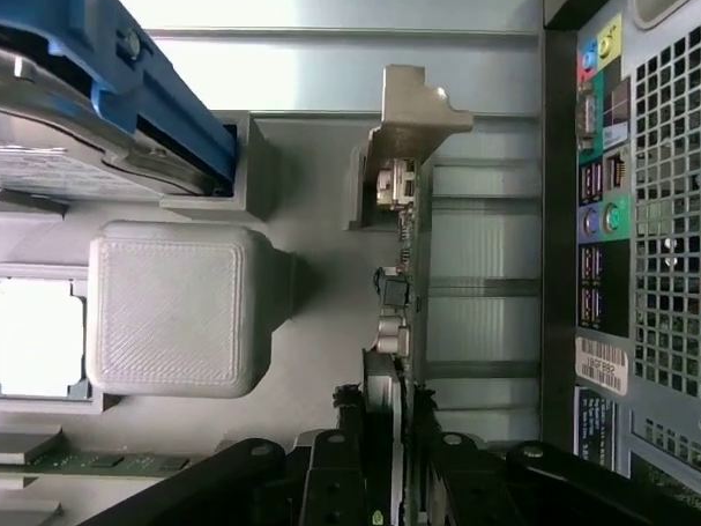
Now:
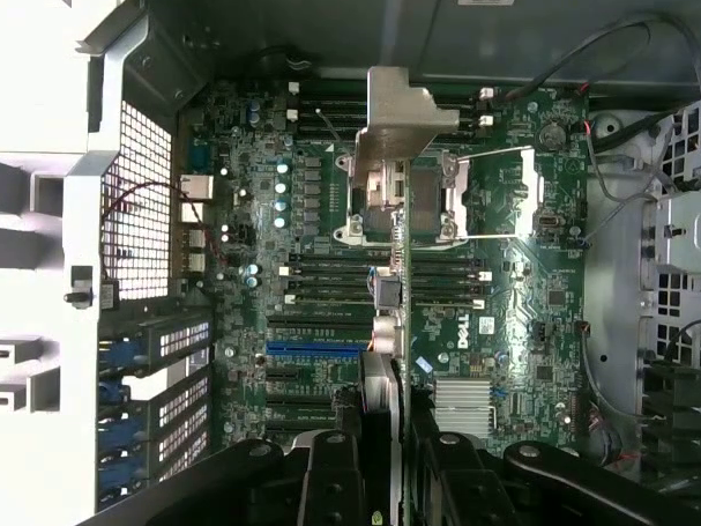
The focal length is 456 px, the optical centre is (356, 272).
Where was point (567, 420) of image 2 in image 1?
out of view
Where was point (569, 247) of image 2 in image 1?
out of view
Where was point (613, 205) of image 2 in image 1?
out of view
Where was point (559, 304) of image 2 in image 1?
out of view
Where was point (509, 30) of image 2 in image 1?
out of view
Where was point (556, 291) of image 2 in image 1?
out of view
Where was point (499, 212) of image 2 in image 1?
out of view
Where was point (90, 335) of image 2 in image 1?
out of view
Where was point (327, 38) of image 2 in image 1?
out of view
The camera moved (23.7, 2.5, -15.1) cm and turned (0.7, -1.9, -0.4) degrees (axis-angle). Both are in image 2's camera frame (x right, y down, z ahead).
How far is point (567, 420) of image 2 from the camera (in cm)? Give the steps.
Same point in image 1: out of view, so can't triangulate
Depth: about 34.5 cm
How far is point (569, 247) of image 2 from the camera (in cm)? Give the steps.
Same point in image 1: out of view, so can't triangulate
Depth: about 34.3 cm
